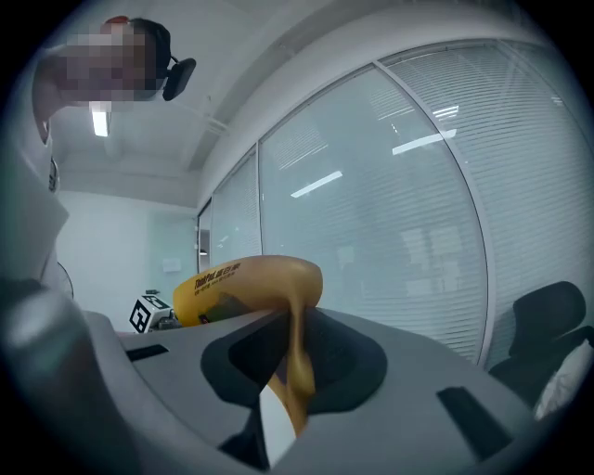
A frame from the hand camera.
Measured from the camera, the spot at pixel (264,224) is 92.0 cm away.
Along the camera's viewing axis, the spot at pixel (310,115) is 74.2 cm out.
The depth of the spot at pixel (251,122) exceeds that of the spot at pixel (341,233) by 67.9 cm.
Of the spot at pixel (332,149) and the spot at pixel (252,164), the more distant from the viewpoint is the spot at pixel (252,164).
